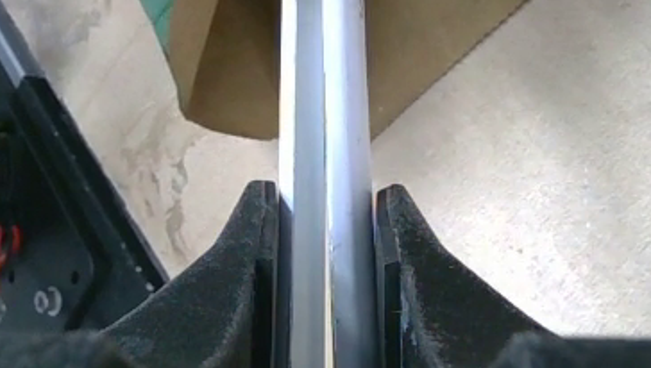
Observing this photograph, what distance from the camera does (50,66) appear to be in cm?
39.8

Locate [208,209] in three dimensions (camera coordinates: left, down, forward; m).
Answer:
(0.047, 0.010, 0.312)

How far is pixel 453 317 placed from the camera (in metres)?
0.09

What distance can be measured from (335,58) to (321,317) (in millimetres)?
49

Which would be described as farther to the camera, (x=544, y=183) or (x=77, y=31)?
(x=77, y=31)

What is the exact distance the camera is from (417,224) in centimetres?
12.2

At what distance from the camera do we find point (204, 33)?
0.645 ft

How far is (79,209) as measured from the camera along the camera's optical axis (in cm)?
36.2

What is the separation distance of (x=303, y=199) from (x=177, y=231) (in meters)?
0.20

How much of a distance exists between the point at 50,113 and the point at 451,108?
9.24 inches

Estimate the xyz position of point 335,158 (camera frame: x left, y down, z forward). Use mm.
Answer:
(-2, -5, 132)

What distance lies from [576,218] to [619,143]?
0.02 metres

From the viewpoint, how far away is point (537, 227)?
219 millimetres

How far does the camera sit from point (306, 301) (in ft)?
0.39

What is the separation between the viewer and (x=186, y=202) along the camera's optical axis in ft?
1.05

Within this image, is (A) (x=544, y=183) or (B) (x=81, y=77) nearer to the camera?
(A) (x=544, y=183)

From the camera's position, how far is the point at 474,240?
23.2cm

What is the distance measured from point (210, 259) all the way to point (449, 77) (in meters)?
0.15

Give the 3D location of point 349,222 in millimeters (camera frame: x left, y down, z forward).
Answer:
(-4, 6, 126)

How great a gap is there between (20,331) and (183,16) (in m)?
0.25
